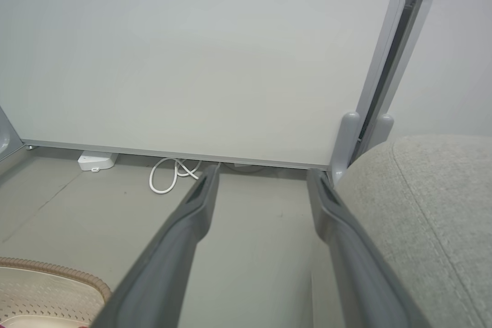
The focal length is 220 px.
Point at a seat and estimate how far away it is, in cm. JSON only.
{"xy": [466, 214], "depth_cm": 14.8}
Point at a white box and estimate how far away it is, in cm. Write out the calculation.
Pixel: (97, 160)
Endpoints: (78, 160), (114, 163)
Size in the image = sqrt((114 - 78)^2 + (163 - 160)^2) = 36 px
Real size: about 10.2 cm
Distance from the camera = focal length * real size / size in the image = 220 * 10.2 / 36 = 62.3 cm
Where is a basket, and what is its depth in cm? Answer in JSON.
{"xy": [43, 268], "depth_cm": 28.2}
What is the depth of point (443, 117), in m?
0.513
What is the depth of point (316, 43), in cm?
44.0
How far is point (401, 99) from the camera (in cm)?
49.6
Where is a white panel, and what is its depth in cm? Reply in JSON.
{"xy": [180, 78], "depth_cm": 50.1}
